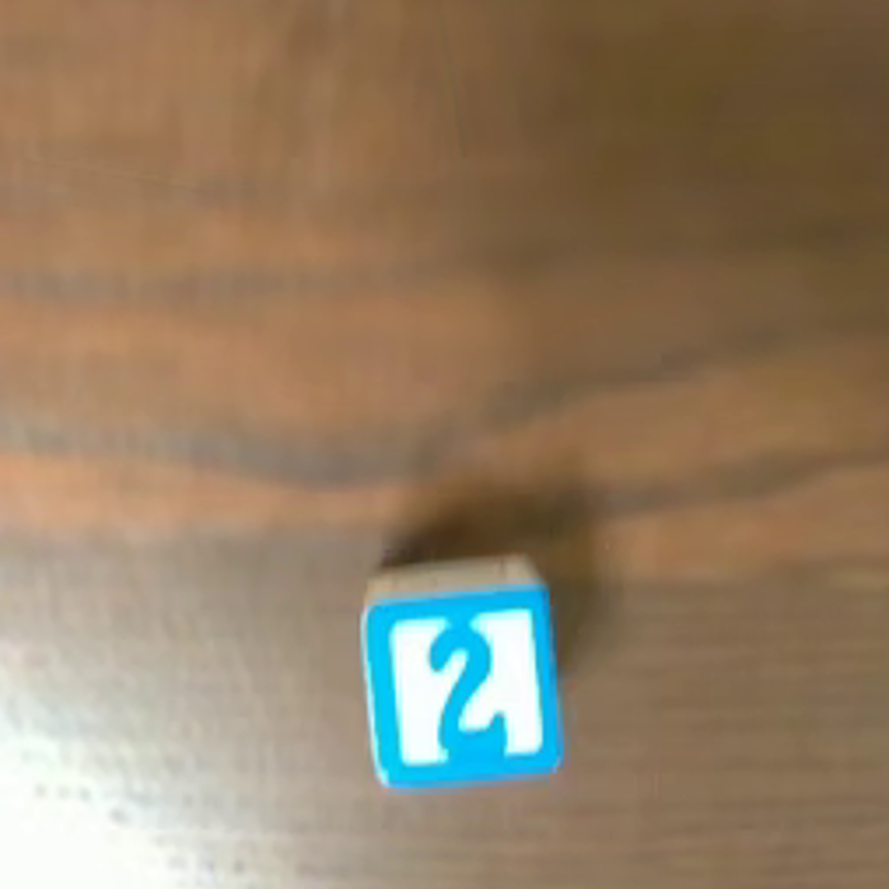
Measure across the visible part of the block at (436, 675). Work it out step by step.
Physical span ≈ 3.0 cm
Endpoints: (365, 682), (553, 665)
Apparent span = √((553 - 365)² + (682 - 665)²) = 189 px
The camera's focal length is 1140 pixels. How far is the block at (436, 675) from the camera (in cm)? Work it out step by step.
Distance from the camera = focal length × physical span / apparent span = 1140 × 3.0 / 189 = 18.1 cm
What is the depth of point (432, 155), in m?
0.214
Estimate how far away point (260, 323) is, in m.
0.213
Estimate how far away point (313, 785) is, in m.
0.208
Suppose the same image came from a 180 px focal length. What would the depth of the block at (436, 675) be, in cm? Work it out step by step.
Distance from the camera = focal length × physical span / apparent span = 180 × 3.0 / 189 = 2.9 cm
